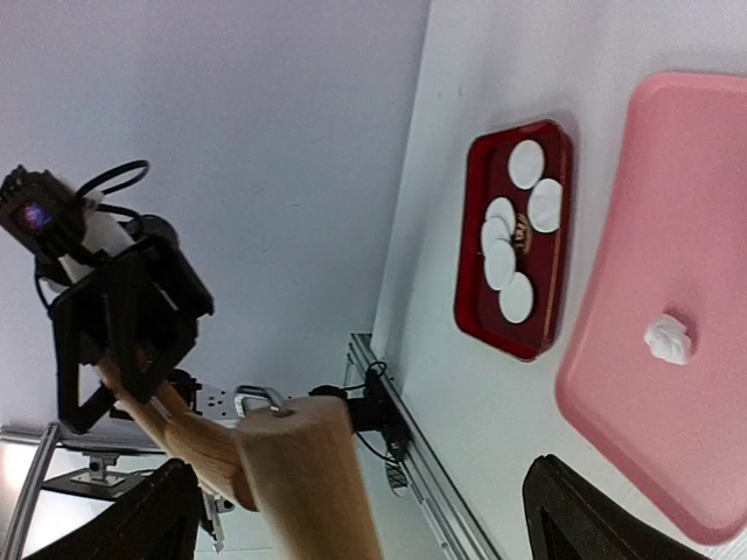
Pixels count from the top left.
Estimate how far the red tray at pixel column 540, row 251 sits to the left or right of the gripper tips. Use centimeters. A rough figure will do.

Right by 18cm.

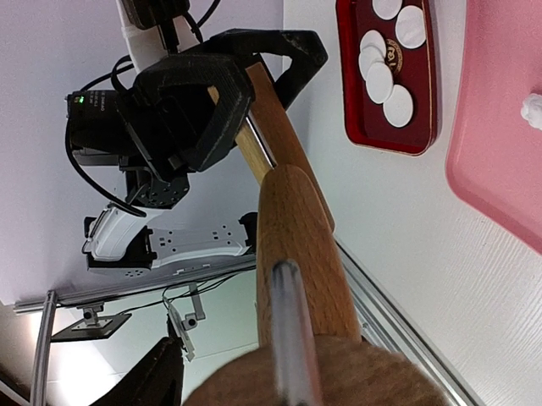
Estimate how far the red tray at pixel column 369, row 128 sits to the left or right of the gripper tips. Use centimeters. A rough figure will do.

Right by 15cm.

